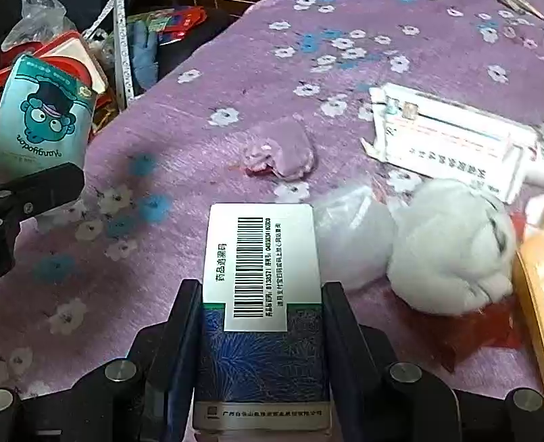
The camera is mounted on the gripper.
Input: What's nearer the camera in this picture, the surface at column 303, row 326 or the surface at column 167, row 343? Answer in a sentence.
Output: The surface at column 167, row 343 is the nearer one.
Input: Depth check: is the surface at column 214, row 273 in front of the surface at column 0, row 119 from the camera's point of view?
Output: Yes
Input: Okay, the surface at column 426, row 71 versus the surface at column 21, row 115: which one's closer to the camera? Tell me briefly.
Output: Going with the surface at column 21, row 115.
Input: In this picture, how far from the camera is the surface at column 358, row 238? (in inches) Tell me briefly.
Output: Looks like 6.9 inches.
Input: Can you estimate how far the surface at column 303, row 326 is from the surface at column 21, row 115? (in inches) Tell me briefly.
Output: 6.6 inches
